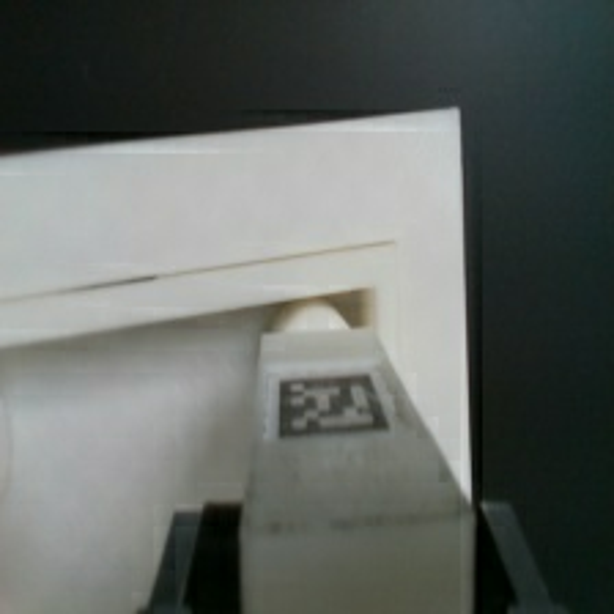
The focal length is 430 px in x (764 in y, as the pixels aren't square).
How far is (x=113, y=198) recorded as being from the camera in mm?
115

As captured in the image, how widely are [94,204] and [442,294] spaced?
98mm

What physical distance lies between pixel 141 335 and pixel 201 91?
1.97 inches

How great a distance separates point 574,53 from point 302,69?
0.100 m

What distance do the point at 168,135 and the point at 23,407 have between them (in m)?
0.069

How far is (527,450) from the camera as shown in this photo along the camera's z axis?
6.51 inches

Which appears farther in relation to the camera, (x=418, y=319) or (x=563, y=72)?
(x=563, y=72)

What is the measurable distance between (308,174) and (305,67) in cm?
3.7

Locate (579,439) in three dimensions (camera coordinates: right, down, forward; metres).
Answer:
(0.104, 0.030, 0.168)

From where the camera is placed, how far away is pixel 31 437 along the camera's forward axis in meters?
0.144

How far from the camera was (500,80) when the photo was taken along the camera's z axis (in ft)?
0.512

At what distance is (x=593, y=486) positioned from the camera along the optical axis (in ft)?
0.558

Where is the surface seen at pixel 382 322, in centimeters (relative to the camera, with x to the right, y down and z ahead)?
(2.1, 0.3, 12.6)

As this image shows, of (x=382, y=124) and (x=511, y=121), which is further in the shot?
(x=511, y=121)

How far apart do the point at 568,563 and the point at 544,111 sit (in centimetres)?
9.9

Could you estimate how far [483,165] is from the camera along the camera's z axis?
15.7 cm

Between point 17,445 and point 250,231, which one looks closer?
point 250,231

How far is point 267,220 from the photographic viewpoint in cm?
12.0

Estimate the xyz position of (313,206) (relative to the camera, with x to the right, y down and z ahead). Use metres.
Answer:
(0.001, -0.015, 0.122)

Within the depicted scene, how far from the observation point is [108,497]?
0.148m

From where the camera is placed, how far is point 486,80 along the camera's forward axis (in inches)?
6.12
